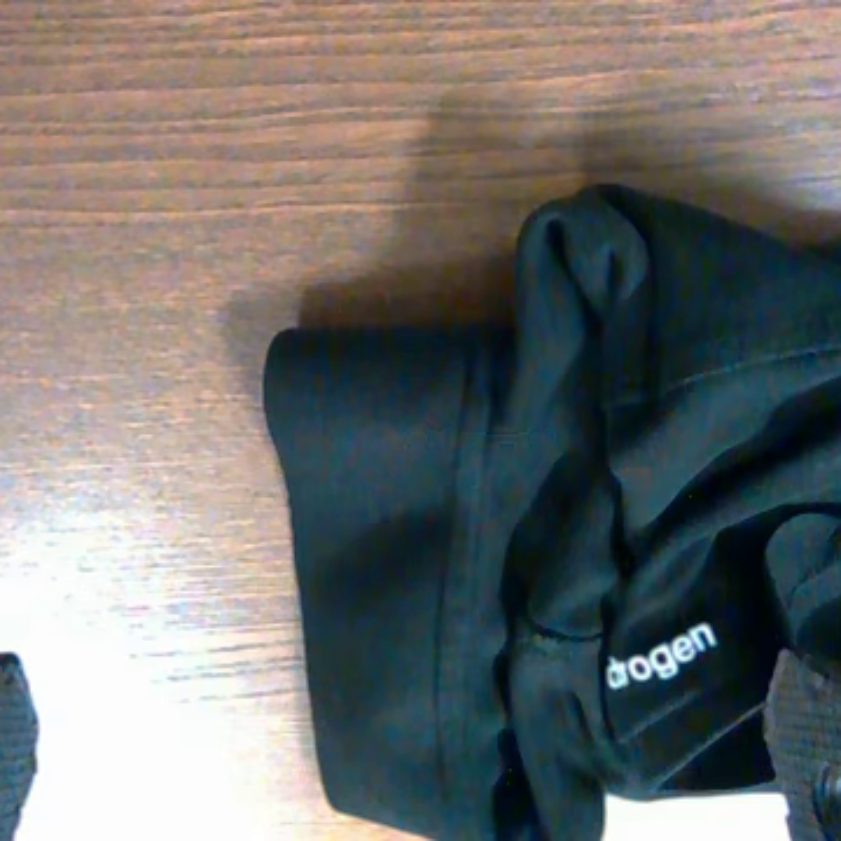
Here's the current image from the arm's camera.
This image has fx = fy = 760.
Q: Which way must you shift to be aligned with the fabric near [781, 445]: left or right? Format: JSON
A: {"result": "right"}
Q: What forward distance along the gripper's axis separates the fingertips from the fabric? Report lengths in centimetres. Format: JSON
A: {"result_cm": 11.0}
